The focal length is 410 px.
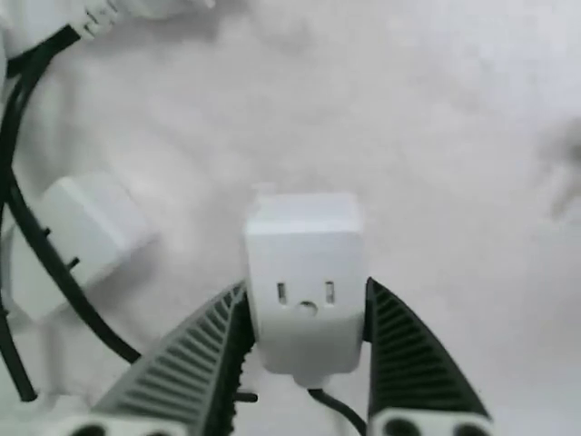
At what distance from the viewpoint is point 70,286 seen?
113 mm

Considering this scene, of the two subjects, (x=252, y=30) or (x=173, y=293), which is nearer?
(x=252, y=30)

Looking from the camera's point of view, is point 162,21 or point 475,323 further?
point 475,323

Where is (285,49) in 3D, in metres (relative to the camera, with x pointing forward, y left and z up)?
(0.105, -0.001, 0.042)

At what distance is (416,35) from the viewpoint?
0.103m

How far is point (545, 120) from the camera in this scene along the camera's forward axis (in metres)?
0.111

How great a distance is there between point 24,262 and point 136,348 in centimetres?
5.0

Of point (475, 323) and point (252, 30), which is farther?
point (475, 323)

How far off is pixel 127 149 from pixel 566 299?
5.76 inches

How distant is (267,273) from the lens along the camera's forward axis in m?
0.101

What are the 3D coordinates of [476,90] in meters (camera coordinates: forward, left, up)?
(0.108, -0.050, 0.032)

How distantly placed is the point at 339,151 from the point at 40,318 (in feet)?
0.329

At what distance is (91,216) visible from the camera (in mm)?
107

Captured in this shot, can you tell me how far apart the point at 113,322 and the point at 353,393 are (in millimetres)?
87

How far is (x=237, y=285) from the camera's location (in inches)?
4.75

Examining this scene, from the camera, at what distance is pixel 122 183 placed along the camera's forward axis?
0.122 meters

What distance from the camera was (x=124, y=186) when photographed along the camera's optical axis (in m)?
0.123

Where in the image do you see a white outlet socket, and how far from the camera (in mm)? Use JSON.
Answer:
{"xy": [305, 282], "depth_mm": 101}
